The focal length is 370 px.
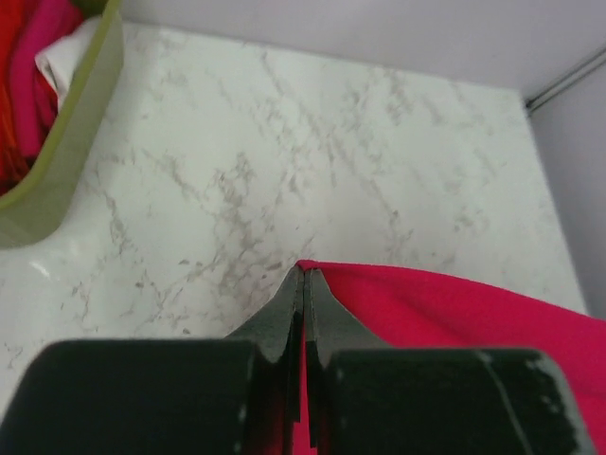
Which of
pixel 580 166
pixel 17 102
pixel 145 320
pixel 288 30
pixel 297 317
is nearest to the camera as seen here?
pixel 297 317

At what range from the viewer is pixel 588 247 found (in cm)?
78.4

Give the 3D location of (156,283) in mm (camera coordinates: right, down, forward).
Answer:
(-198, 72, 483)

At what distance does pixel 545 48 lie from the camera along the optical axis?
743 millimetres

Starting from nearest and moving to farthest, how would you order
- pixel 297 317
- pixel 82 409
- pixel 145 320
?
pixel 82 409 < pixel 297 317 < pixel 145 320

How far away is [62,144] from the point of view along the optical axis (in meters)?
0.356

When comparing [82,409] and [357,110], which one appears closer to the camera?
[82,409]

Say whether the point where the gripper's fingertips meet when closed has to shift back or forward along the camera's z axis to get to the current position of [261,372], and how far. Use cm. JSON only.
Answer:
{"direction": "back", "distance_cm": 10.8}

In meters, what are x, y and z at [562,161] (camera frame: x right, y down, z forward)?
(0.583, -0.154, 0.840)

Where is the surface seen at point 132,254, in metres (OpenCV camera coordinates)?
(-0.231, 0.033, 0.484)

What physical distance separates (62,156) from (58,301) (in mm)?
183

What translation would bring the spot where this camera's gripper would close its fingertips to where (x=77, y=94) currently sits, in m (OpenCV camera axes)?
(-0.225, -0.151, 0.211)

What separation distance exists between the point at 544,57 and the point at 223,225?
745 millimetres

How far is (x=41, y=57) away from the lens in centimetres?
34.8

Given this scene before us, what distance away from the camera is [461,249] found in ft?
2.194

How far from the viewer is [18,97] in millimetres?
331

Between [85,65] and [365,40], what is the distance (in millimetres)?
487

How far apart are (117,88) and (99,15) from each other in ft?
0.311

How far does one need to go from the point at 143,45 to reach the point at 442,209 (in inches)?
22.77

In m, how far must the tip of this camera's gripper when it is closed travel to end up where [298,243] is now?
0.418

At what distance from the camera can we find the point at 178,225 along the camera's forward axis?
20.30 inches

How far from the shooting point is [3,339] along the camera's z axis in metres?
0.413

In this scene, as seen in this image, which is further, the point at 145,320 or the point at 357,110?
the point at 357,110

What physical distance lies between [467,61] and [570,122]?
293 mm

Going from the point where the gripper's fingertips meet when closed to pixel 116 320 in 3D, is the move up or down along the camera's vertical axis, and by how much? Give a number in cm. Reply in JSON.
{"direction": "down", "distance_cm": 9.5}

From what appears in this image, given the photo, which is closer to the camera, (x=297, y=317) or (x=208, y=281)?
(x=297, y=317)

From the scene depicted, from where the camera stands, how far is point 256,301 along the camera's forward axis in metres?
0.519
